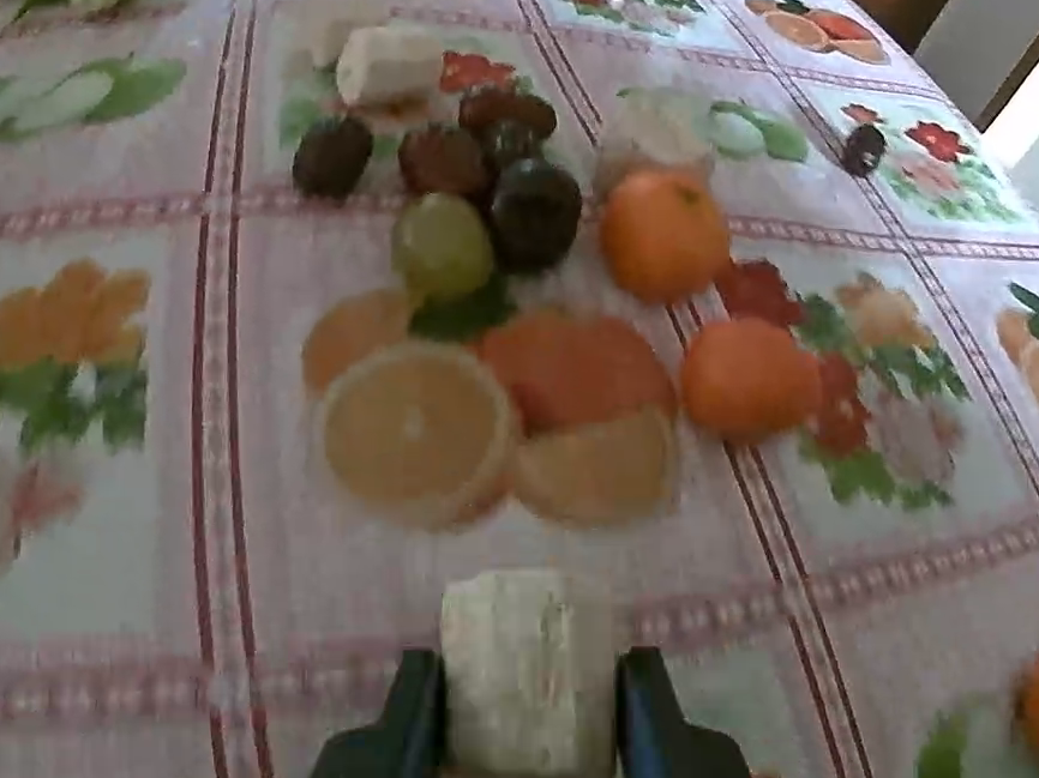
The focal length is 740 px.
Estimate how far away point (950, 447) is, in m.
0.201
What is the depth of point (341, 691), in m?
0.123
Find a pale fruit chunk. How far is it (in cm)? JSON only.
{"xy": [527, 635], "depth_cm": 10.9}
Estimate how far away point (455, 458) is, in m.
0.154
